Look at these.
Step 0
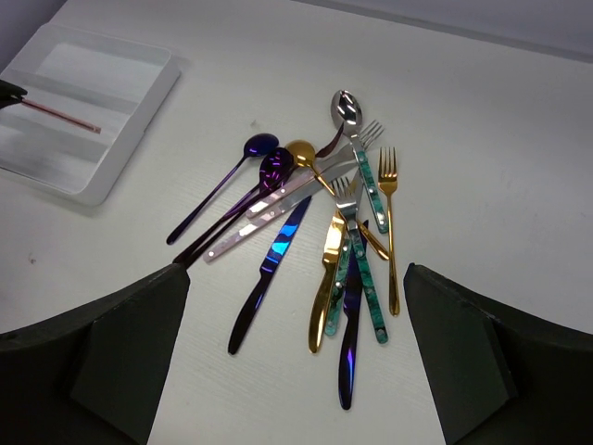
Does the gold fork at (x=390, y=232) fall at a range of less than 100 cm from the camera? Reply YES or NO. YES
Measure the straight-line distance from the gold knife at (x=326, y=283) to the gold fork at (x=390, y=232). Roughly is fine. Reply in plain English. Looks like 10 cm.
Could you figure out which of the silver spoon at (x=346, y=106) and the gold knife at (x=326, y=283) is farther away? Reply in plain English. The silver spoon lies farther out.
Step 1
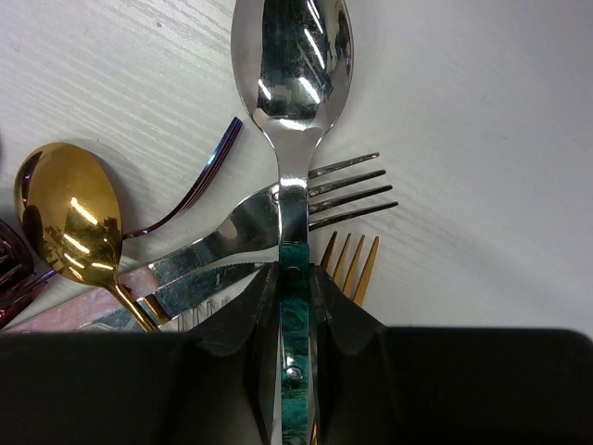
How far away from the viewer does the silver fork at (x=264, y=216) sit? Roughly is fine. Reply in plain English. I'd say 15 cm.
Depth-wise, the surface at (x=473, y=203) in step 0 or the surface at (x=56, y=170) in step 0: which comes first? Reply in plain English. Should be the surface at (x=473, y=203) in step 0.
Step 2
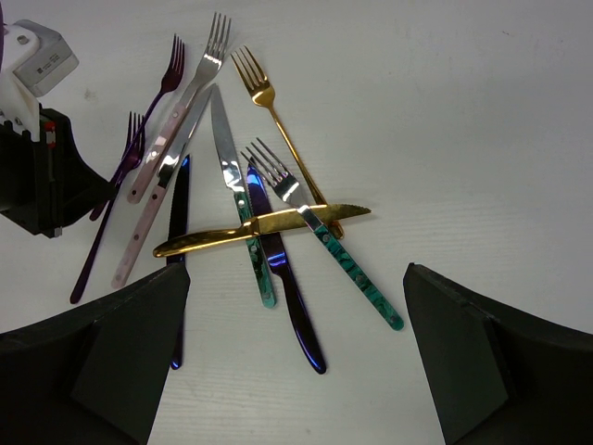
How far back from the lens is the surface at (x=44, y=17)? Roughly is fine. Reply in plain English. About 43 cm.
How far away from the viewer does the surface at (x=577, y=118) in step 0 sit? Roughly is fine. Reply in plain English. The depth is 48 cm.
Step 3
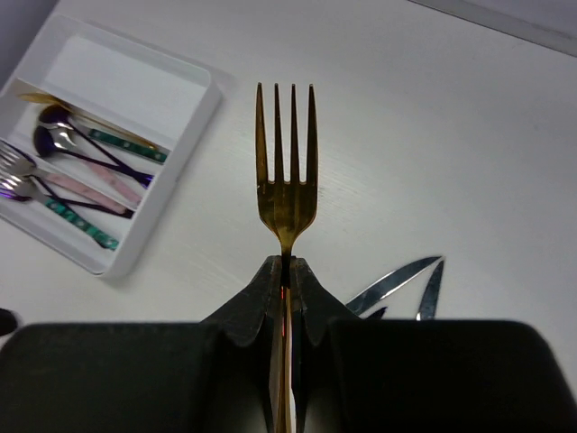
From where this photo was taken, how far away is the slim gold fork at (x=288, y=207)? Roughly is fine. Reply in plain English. I'd say 14 cm.
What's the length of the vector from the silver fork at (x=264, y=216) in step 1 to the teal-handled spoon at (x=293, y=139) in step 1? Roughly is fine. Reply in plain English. ~3 cm
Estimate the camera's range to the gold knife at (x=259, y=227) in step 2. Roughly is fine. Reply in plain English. Roughly 35 cm.
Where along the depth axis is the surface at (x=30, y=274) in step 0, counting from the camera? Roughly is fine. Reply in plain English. It's about 48 cm away.
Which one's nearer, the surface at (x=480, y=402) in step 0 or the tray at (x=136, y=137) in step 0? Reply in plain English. The nearer one is the surface at (x=480, y=402) in step 0.
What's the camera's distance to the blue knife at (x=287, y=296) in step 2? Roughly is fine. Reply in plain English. 34 cm, roughly.
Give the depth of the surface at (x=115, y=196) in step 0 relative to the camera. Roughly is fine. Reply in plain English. Roughly 51 cm.
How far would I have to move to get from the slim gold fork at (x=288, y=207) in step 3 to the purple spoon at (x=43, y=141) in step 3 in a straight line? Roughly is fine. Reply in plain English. Around 45 cm, point to point.
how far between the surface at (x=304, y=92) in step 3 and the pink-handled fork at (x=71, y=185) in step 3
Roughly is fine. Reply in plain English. Estimated: 31 cm.
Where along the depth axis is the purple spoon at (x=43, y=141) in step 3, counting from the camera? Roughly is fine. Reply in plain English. Around 45 cm.
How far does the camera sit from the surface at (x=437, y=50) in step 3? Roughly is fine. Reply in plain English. It's 40 cm away.
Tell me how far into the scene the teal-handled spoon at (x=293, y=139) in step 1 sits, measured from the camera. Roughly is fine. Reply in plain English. The teal-handled spoon at (x=293, y=139) in step 1 sits about 14 cm away.
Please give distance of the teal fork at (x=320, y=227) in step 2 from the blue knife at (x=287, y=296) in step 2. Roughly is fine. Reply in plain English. That's roughly 7 cm.
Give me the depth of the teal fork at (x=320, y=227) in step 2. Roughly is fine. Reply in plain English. Estimated at 34 cm.
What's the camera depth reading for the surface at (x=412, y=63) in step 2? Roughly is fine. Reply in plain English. Maybe 34 cm.
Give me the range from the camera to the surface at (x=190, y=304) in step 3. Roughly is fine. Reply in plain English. I'd say 40 cm.
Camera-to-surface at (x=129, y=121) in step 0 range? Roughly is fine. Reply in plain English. Estimated at 51 cm.
